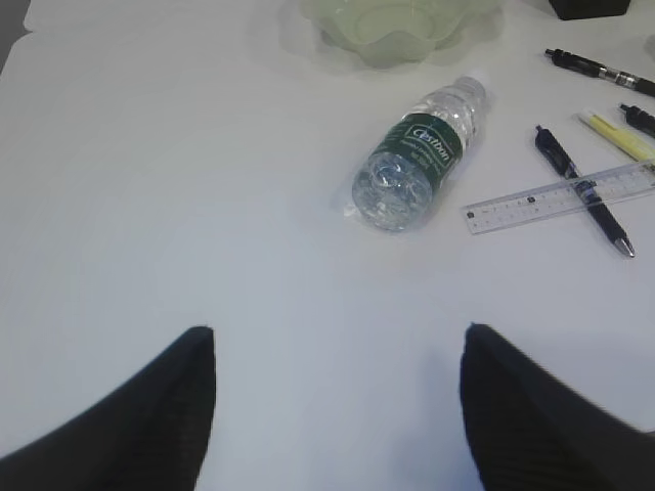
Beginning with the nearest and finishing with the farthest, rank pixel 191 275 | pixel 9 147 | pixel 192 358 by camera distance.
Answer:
pixel 192 358 → pixel 191 275 → pixel 9 147

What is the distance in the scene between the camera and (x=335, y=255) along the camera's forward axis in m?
0.402

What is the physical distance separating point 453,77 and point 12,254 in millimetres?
444

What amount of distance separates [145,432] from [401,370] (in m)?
0.282

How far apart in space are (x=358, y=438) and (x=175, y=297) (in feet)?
0.570

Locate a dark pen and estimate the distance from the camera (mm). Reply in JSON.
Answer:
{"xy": [582, 190], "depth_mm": 414}

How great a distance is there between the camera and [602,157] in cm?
44.2

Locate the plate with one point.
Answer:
[395, 27]

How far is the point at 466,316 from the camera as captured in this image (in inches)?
14.26

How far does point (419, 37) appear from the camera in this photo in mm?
515

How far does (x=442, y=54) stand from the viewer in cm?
54.8

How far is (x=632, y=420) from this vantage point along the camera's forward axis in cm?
31.3

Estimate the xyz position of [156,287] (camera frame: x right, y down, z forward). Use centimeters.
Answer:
(-13.5, 4.6, 39.7)

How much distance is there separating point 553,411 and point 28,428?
36.5 centimetres

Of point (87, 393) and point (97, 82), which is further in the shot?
point (97, 82)

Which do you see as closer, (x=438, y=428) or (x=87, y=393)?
(x=438, y=428)

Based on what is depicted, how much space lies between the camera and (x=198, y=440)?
0.106m

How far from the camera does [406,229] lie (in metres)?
0.412

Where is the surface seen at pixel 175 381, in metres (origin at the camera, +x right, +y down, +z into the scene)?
(-0.028, 0.028, 0.092)
